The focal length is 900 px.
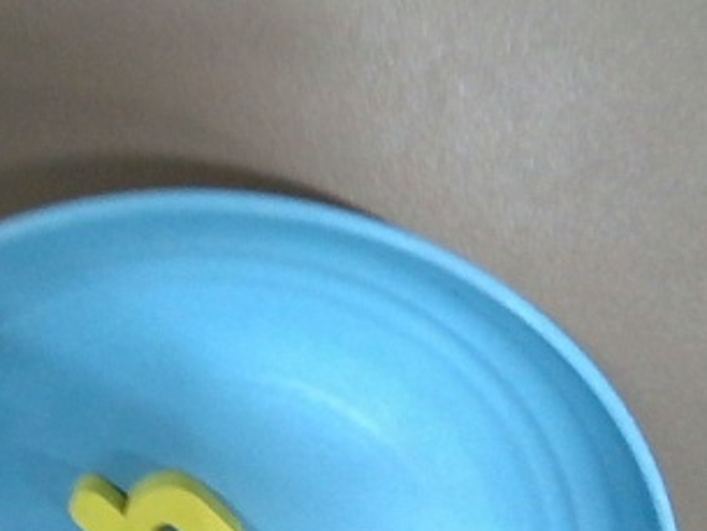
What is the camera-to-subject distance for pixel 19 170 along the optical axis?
169 millimetres

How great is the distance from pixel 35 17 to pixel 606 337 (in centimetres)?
13.0

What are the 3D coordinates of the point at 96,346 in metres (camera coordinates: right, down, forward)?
(-0.051, 0.016, 0.174)

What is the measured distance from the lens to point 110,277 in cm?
16.8

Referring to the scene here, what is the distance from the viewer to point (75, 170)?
171 millimetres

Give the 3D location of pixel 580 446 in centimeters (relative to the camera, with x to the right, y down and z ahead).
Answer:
(4.5, 3.7, 18.4)

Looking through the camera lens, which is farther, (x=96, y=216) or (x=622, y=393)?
(x=622, y=393)

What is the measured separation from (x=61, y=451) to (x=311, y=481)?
5.3 cm

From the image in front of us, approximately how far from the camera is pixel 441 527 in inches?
7.65

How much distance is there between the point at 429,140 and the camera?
17.9 centimetres

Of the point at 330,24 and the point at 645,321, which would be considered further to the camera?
the point at 645,321

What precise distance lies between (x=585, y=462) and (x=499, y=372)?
0.086 ft

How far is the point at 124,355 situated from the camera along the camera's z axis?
175 millimetres

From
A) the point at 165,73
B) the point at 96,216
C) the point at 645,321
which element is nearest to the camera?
the point at 96,216

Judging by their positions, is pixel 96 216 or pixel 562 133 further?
pixel 562 133

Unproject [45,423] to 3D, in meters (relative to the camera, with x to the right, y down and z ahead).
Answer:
(-0.063, 0.032, 0.176)

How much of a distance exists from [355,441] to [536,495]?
0.133 ft

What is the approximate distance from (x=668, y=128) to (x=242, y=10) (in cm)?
8.6

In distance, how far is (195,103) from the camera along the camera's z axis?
0.17 meters

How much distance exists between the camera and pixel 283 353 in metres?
0.18

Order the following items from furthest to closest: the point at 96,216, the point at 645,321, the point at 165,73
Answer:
the point at 645,321 → the point at 165,73 → the point at 96,216

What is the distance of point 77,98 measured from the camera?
0.552ft

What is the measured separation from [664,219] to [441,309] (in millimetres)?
50
